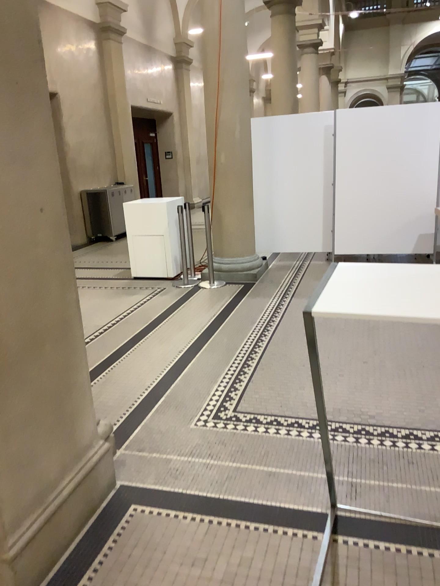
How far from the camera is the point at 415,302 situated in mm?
1374

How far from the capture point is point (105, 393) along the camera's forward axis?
3.25 meters

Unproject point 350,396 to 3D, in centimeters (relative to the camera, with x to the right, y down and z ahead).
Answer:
(82, 69, 306)

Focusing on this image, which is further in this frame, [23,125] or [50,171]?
[50,171]

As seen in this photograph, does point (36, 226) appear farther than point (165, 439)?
No

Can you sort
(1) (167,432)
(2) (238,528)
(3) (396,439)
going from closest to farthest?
(2) (238,528), (3) (396,439), (1) (167,432)

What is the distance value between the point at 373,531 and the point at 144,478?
1.08m

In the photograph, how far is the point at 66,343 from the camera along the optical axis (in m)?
2.00

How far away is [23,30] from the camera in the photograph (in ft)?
5.69

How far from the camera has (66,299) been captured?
6.48ft

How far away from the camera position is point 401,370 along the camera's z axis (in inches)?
132

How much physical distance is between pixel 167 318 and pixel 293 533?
293cm

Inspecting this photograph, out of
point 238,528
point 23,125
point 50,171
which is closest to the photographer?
point 23,125

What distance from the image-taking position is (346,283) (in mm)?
1561

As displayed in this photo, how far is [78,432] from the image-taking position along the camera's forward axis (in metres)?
2.12

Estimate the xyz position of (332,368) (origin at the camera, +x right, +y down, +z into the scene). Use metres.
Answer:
(0.80, 0.58, 3.44)

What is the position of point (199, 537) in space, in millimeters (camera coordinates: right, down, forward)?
(-81, 1032, 2000)

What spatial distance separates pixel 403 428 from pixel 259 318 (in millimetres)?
2021

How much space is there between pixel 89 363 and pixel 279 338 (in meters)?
1.53

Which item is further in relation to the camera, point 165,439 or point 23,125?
point 165,439

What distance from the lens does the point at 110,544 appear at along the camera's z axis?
6.53ft

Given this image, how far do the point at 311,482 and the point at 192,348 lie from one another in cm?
185

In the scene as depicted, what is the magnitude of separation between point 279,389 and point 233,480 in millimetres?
955
